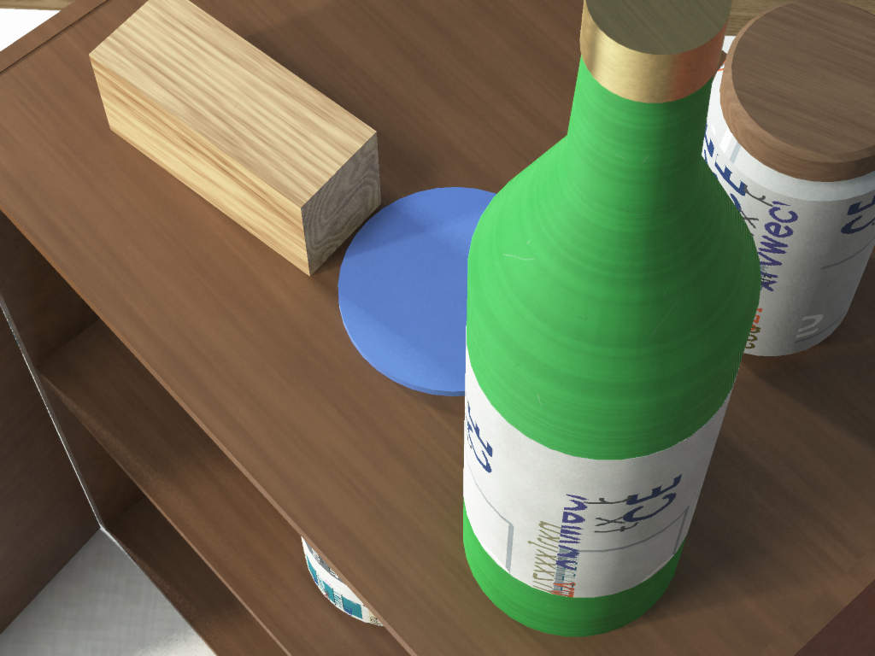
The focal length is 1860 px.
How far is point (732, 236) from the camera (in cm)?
45.9
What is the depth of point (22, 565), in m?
1.054
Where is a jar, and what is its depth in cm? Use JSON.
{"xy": [800, 161], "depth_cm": 56.5}
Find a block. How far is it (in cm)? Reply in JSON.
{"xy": [239, 129], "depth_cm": 66.7}
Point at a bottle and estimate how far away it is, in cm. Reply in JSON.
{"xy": [605, 331], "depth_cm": 45.2}
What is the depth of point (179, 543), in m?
1.104
